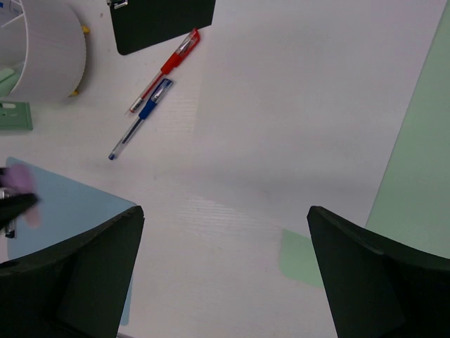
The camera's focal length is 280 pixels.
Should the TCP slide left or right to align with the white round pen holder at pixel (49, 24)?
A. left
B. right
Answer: A. left
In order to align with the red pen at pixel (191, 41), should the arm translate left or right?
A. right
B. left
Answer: B. left
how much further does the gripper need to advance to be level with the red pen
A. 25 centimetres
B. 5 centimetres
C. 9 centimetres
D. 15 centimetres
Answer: A. 25 centimetres
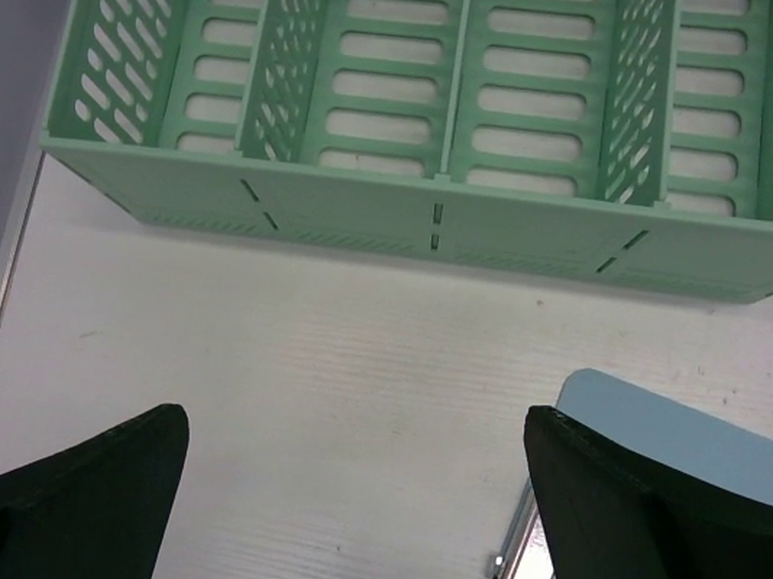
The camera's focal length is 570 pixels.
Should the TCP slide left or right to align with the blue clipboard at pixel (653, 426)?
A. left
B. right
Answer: B. right
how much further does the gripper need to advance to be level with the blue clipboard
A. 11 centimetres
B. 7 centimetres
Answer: B. 7 centimetres
